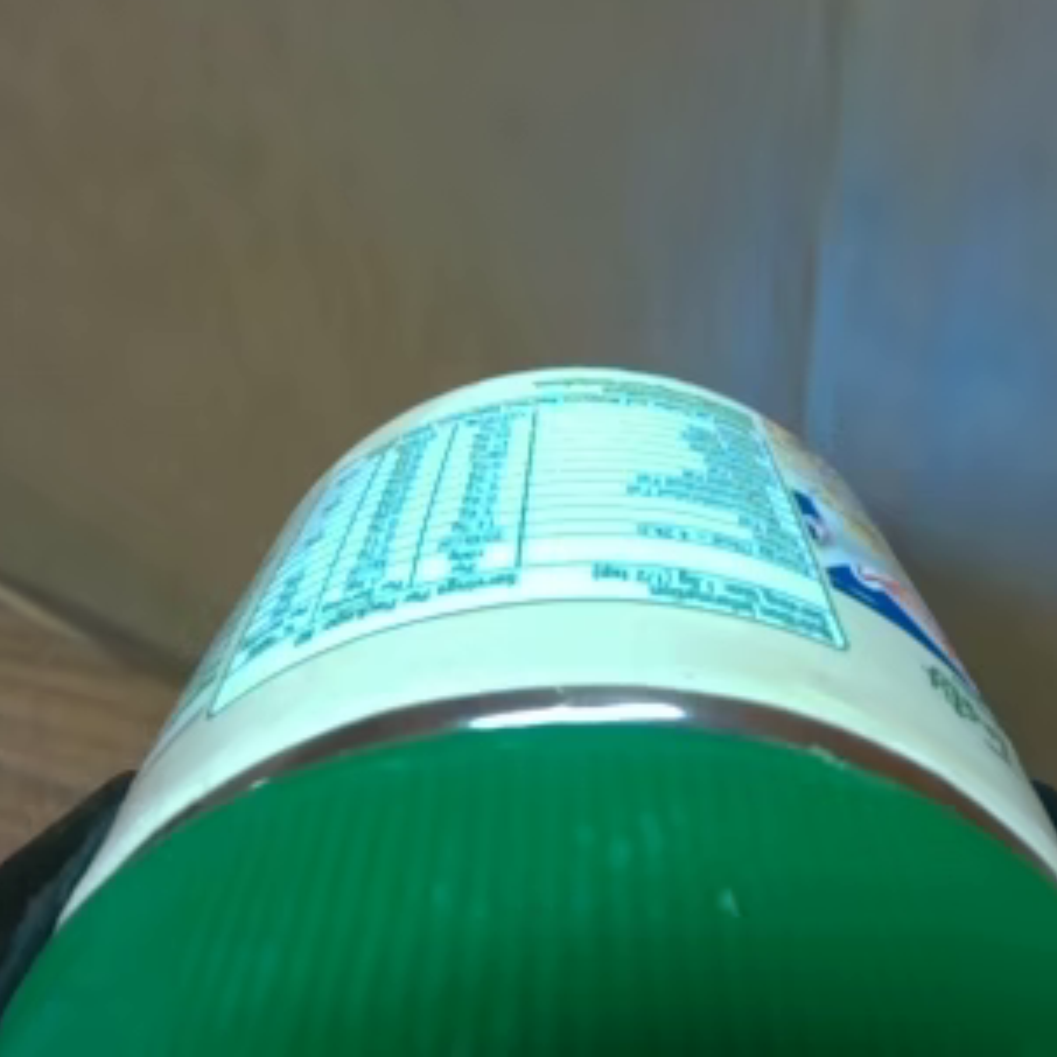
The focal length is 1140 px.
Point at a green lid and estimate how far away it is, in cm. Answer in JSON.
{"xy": [561, 887], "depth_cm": 5.3}
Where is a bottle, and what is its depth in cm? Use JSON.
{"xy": [586, 796], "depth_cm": 5.7}
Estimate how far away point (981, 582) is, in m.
0.164
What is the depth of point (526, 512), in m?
0.082
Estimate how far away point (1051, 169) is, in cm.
12.8
